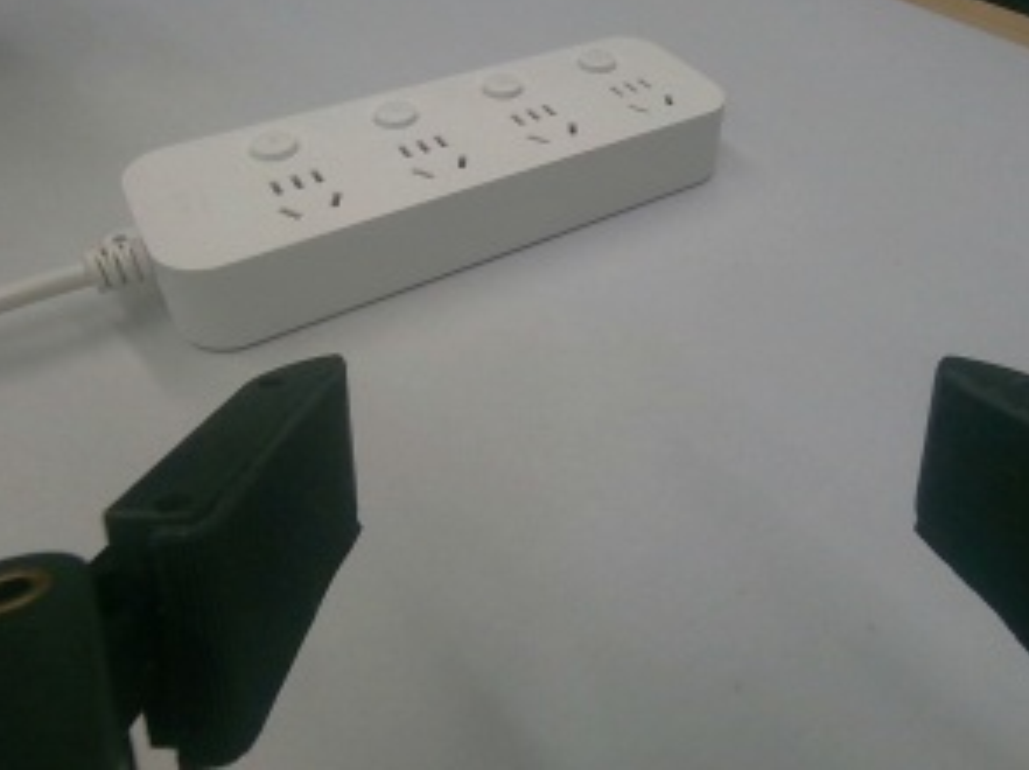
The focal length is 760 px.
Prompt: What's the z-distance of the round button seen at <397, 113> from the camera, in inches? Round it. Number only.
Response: 10

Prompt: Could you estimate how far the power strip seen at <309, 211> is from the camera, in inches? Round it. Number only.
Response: 9

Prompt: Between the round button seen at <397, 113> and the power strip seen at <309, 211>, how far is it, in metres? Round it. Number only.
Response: 0.06

